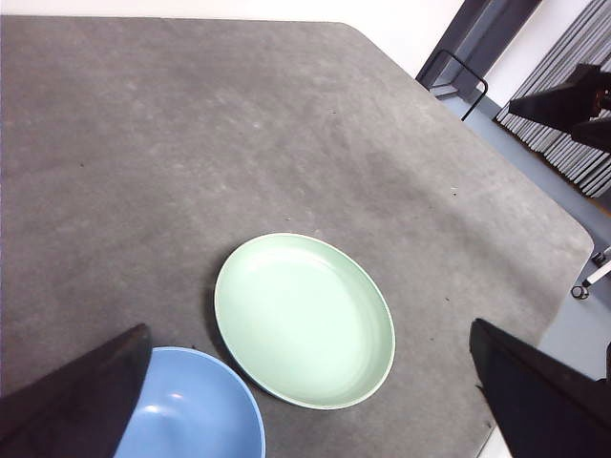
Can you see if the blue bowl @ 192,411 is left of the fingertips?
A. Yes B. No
A. Yes

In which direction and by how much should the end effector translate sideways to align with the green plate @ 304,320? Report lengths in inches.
left 0.4 inches

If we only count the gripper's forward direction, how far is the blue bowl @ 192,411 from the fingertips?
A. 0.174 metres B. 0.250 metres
A. 0.174 metres

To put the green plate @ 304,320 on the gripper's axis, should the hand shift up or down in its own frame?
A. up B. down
B. down

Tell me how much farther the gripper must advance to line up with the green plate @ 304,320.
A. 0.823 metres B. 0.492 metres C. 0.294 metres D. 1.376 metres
C. 0.294 metres

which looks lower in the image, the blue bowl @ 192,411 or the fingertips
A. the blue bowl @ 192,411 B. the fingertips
A. the blue bowl @ 192,411

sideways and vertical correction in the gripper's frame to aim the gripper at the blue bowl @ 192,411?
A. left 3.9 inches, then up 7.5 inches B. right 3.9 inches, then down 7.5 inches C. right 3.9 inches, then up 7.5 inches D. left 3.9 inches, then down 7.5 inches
D. left 3.9 inches, then down 7.5 inches

